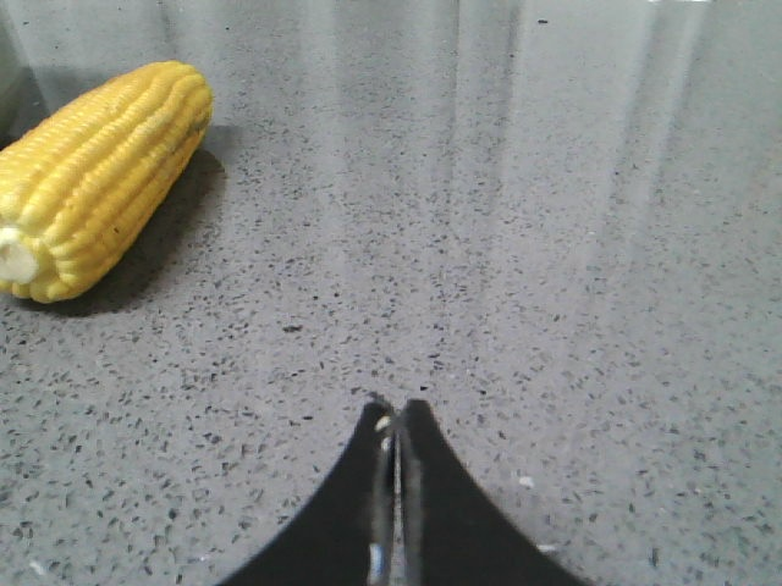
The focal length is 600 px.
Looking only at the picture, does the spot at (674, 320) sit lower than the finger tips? no
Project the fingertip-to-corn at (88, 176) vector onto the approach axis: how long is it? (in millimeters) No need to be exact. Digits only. 101
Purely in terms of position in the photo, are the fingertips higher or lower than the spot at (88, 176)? lower
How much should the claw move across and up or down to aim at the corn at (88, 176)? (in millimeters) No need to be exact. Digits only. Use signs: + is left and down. 100, -33
